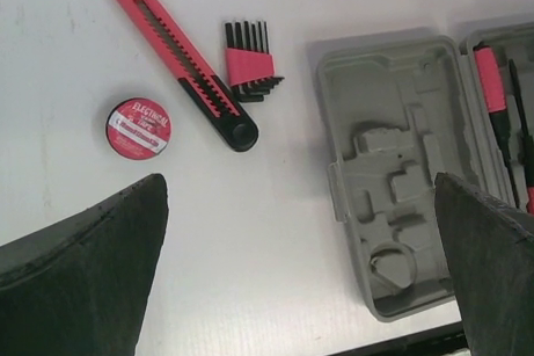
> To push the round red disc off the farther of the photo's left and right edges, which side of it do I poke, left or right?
left
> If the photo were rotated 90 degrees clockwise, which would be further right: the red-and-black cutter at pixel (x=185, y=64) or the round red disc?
the red-and-black cutter
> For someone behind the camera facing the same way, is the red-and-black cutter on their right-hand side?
no
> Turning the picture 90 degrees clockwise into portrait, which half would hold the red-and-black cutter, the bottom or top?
top
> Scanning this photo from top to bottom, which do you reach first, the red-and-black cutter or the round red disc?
the red-and-black cutter
